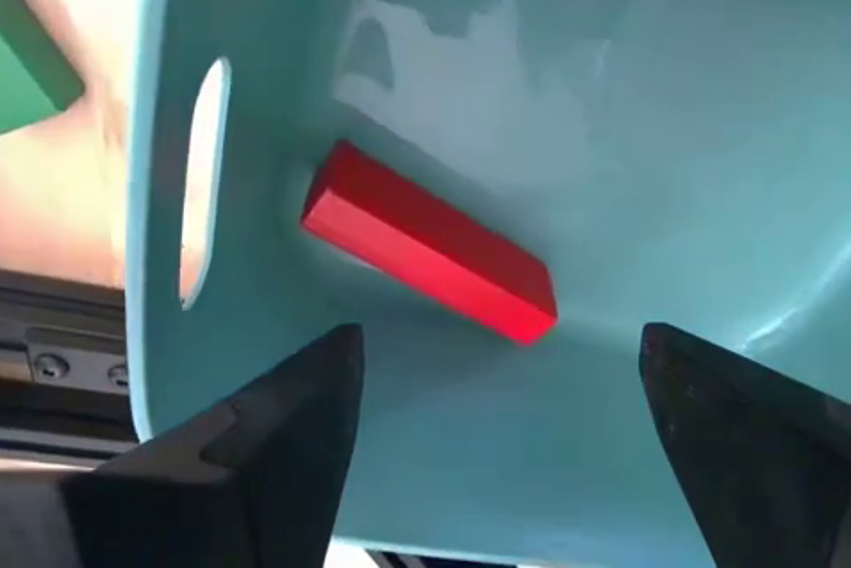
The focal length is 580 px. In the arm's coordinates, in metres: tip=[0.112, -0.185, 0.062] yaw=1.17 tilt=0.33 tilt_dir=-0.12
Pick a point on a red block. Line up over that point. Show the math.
Red block: at (373, 213)
Where the gripper would land: (456, 168)
Gap right in the image ~ -0.024 m
Gap up in the image ~ 0.001 m
Image right, in the arm's axes = (cos(yaw), sin(yaw)) = (cos(1.17), sin(1.17)) = (0.390, 0.921)
Image up, in the arm's axes = (-sin(yaw), cos(yaw)) = (-0.921, 0.390)
Move = gap right * image right + gap up * image up = -0.024 * (0.390, 0.921) + 0.001 * (-0.921, 0.390) = (-0.010, -0.022) m
Target = tip + move = (0.112, -0.185) + (-0.010, -0.022) = (0.102, -0.207) m
Distance to move = sqrt((-0.010)**2 + (-0.022)**2) = 0.024 m
Already lined up (within 0.02 m)? 0.024 >= 0.02, so no
